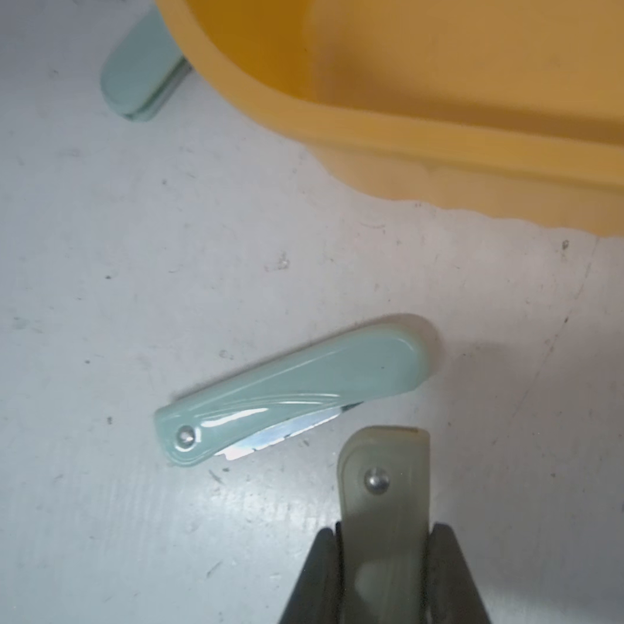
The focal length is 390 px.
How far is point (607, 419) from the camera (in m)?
0.12
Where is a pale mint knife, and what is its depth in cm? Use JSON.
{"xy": [296, 391], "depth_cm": 12.8}
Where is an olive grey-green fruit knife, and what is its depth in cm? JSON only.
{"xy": [382, 482], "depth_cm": 8.2}
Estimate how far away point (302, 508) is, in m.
0.13
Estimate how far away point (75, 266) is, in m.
0.15
